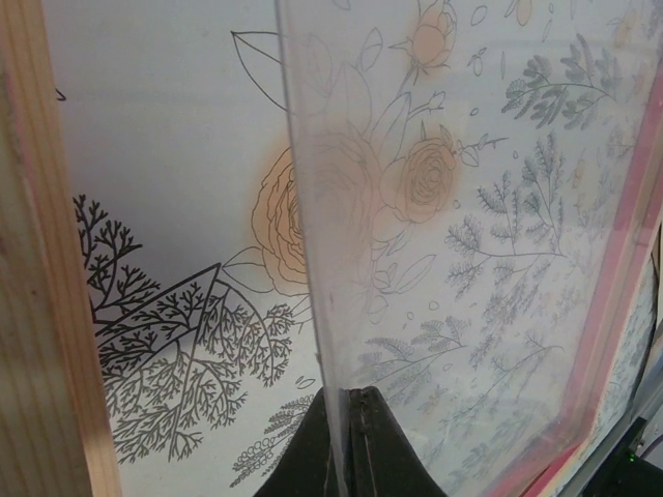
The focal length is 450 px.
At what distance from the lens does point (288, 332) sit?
0.117m

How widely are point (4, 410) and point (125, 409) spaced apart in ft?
0.115

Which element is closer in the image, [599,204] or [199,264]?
[199,264]

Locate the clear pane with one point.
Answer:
(479, 260)

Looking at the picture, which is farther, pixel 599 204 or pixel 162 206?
pixel 599 204

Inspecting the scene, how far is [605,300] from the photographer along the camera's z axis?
0.949ft

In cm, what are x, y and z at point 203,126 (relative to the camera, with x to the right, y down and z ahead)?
(-2.4, -2.3, 8.5)

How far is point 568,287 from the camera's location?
0.252 meters

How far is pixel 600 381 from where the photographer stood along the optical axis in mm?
309

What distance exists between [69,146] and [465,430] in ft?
0.681

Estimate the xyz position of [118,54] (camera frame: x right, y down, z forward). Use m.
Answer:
(-0.034, -0.031, 0.072)

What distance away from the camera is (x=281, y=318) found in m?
0.114

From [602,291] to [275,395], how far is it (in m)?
0.255

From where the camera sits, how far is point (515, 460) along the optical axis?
28.2cm

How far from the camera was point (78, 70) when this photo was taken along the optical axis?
69mm

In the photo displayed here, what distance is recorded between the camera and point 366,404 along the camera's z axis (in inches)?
3.09

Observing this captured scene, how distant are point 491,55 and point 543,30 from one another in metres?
0.032

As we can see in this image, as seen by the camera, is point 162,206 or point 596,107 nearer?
point 162,206
